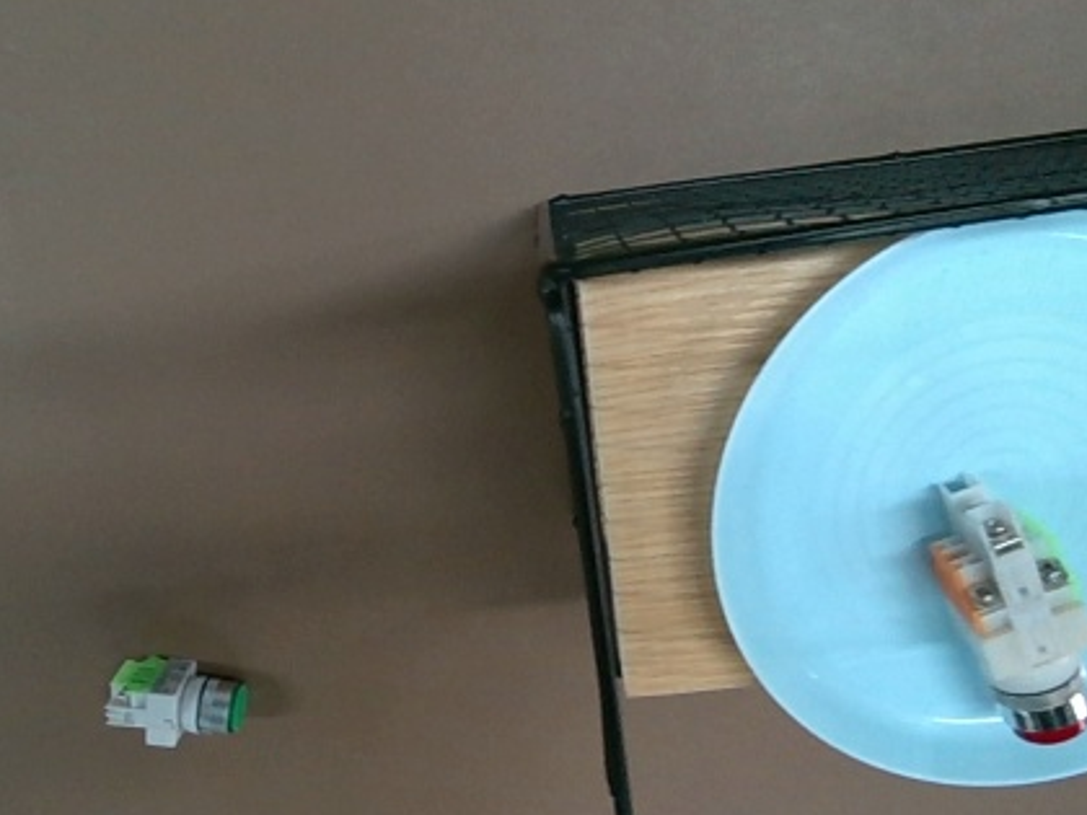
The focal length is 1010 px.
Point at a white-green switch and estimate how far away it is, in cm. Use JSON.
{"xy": [179, 705], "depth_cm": 50.1}
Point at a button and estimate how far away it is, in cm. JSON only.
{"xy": [1005, 609], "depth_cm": 29.9}
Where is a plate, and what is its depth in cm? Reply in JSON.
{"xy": [876, 549], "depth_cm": 32.3}
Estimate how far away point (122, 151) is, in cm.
44.6
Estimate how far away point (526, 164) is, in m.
0.441
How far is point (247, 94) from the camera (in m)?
0.436
